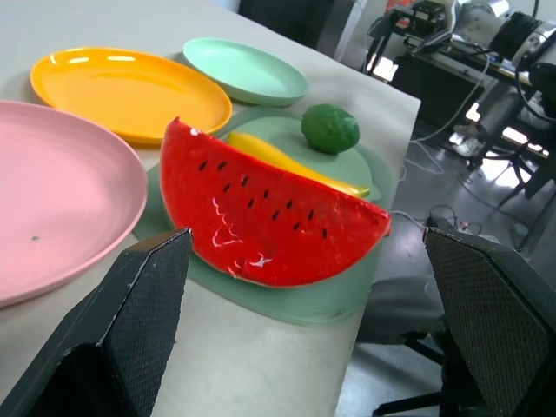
<question>Which has the lower depth value, the pink plate at <74, 180> or the watermelon at <269, 226>?</question>
<answer>the watermelon</answer>
<question>Can I get the width of the watermelon at <269, 226>?</question>
<answer>7.2 centimeters</answer>
<question>What would a ruler say the watermelon at <269, 226> is, lengthwise?</question>
<answer>13.2 centimeters</answer>
<question>So how far is the pink plate at <74, 180> from the banana at <252, 145>?</question>
<answer>15.1 centimeters</answer>
<question>How far away does the orange plate at <91, 74> sit from the point where this was shot?</question>
<answer>37.0 centimeters</answer>
<question>Work out how far the banana at <252, 145> is from the camera's viewpoint.</question>
<answer>32.4 centimeters</answer>
